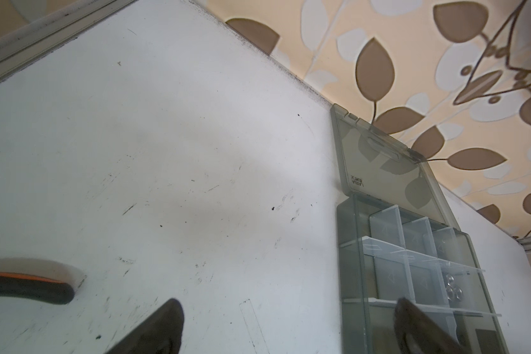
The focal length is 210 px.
Should the TCP slide left or right to align with the orange-and-black handle? left
If the gripper moves 27mm in the direction it points, is it still short of the orange-and-black handle, or not? yes
